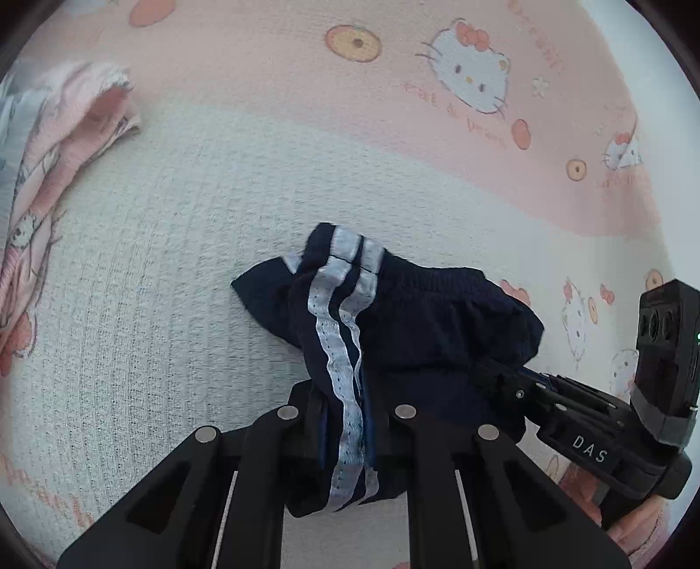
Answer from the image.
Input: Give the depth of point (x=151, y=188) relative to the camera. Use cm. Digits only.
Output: 14.0
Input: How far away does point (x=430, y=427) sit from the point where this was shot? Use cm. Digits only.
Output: 6.8
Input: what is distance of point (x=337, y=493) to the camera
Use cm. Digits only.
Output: 8.0
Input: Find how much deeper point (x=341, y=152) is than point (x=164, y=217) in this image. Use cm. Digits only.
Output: 8.1
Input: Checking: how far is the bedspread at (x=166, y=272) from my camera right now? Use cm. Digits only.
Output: 13.5
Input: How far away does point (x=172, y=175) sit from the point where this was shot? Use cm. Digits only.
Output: 15.0
